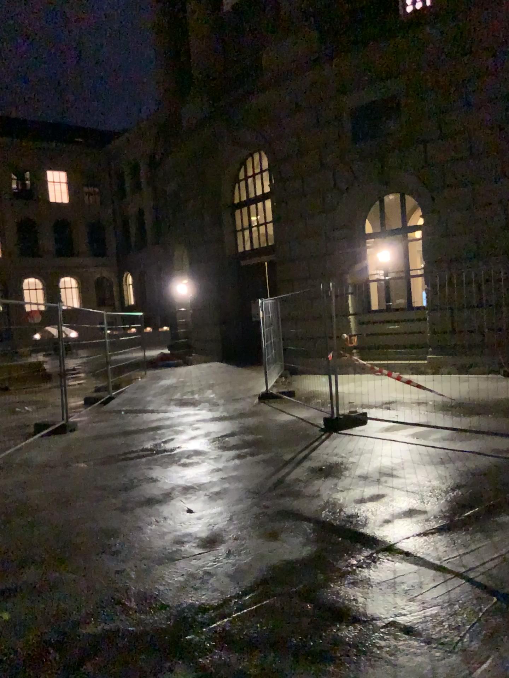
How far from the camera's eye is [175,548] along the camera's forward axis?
3789 millimetres

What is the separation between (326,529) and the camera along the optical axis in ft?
13.1

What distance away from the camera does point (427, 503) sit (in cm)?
439

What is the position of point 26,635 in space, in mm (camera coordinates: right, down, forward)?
(-1125, 1509, 2805)

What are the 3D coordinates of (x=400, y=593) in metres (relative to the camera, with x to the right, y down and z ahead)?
(0.79, 1.40, 3.02)

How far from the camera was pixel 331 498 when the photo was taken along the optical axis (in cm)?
466

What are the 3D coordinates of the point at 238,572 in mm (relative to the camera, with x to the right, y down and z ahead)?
(-88, 1441, 3385)

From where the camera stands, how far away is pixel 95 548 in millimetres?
3867

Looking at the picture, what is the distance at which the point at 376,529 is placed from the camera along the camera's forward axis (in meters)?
3.93

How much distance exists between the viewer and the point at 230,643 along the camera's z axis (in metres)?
2.67

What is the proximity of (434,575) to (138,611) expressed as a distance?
166 cm

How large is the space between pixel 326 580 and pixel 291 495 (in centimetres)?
156

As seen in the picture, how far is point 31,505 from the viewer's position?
4.89 m

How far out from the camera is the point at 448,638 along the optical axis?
2.60 meters
